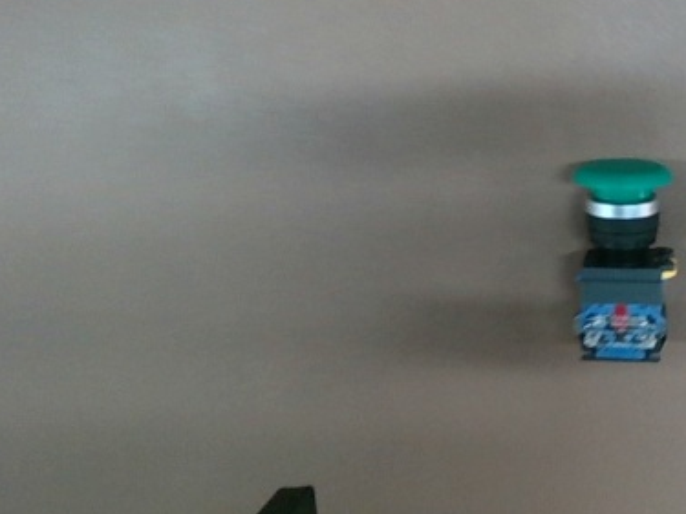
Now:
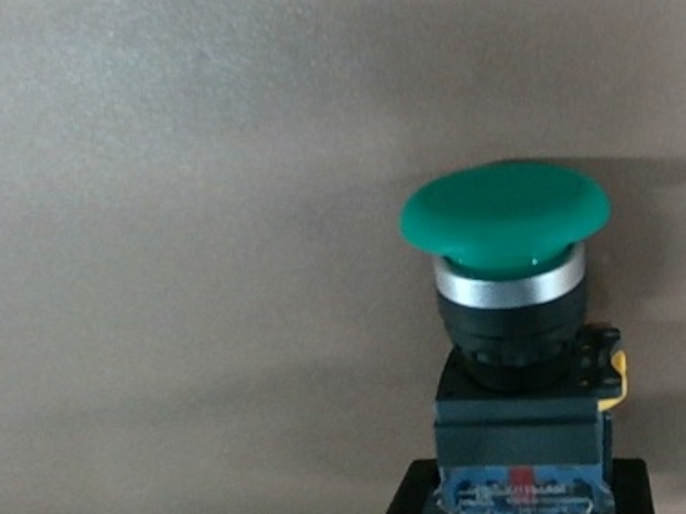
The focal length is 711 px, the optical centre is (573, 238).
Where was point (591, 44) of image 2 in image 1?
[672, 104]
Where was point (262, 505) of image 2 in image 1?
[443, 348]
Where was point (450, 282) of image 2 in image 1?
[593, 206]
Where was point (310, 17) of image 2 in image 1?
[534, 75]
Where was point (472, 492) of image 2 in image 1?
[594, 319]
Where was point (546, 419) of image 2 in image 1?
[634, 280]
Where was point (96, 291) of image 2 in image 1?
[379, 208]
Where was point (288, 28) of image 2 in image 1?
[522, 79]
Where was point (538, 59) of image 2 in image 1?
[645, 108]
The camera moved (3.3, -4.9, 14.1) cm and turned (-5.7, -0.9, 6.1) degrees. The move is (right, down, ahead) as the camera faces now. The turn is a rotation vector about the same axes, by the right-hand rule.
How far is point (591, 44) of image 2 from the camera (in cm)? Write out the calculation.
In image 1: (672, 104)
Lens distortion: small
Corrected for the turn = (672, 104) rotated by (5.7, 0.9, -6.1) degrees = (667, 18)
Disparity in x = 667 − 591 = 76 px
Pixels from centre = 667 − 573 = 94 px
Depth = (focal length × move right − pixels from centre × move ahead) ÷ disparity = (711 × 3.3 − 94 × 14.1) ÷ 76 = (2346.3 − 1325.4) ÷ 76 = 1020.9 ÷ 76 = 13.4 cm
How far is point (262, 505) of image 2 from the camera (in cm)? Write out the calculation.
In image 1: (443, 348)
Lens distortion: small
Corrected for the turn = (443, 348) rotated by (5.7, 0.9, -6.1) degrees = (464, 289)
Disparity in y = 289 − 505 = -216 px
Pixels from centre = 289 − 238 = 51 px
Depth = (focal length × move down − pixels from centre × move ahead) ÷ disparity = (711 × (-4.9) − 51 × 14.1) ÷ (-216) = (-3483.9 − 719.1) ÷ (-216) = -4203 ÷ (-216) = 19.5 cm
